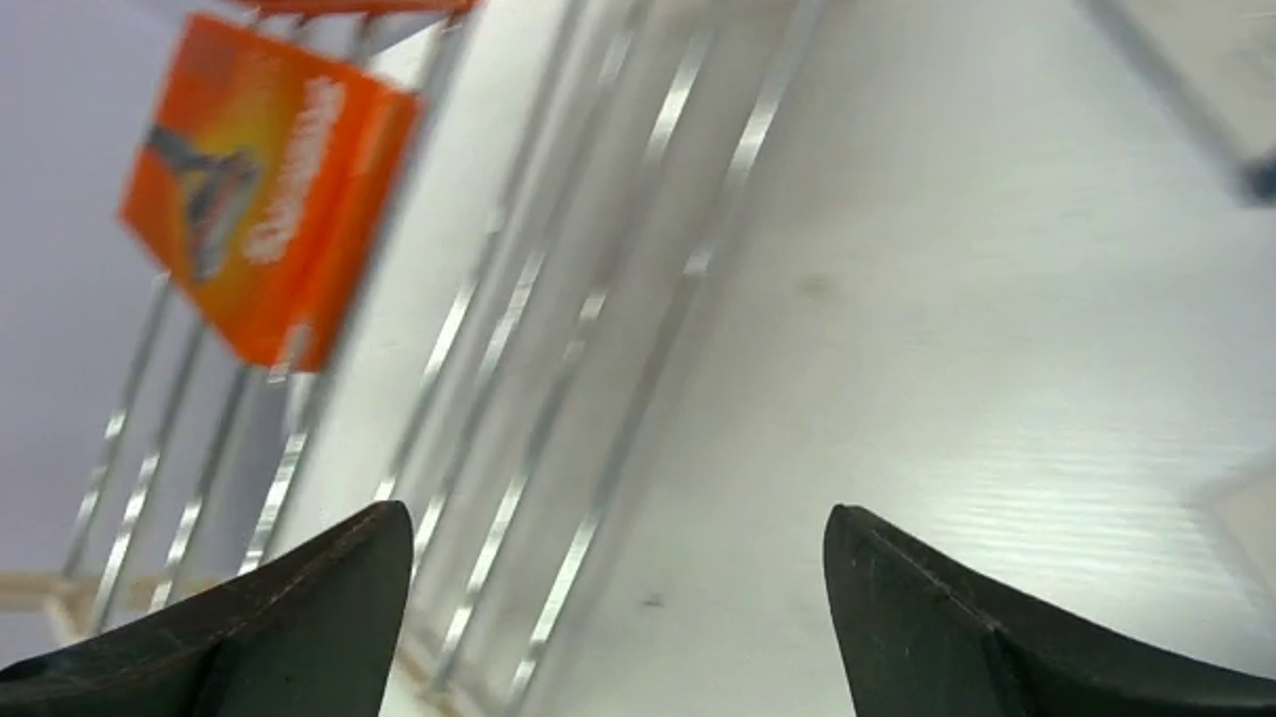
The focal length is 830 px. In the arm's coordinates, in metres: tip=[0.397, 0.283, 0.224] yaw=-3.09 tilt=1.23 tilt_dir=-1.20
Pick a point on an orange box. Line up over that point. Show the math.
Orange box: pixel (270, 154)
Spot straight below the gripper: (994, 560)
Gap right in the picture ≈ -0.151 m
Gap up in the picture ≈ 0.131 m
Picture right, in the arm's axes = (cos(yaw), sin(yaw)) = (cos(-3.09), sin(-3.09)) = (-0.999, -0.052)
Picture up, in the arm's axes = (-sin(yaw), cos(yaw)) = (0.052, -0.999)
Move = gap right * picture right + gap up * picture up = -0.151 * (-0.999, -0.052) + 0.131 * (0.052, -0.999) = (0.158, -0.123) m
New position = tip + move = (0.397, 0.283) + (0.158, -0.123) = (0.555, 0.160) m
Length of the move = sqrt(0.158^2 + (-0.123)^2) = 0.200 m
Lined up to begin with (within 0.02 m)? 0.200 >= 0.02, so no
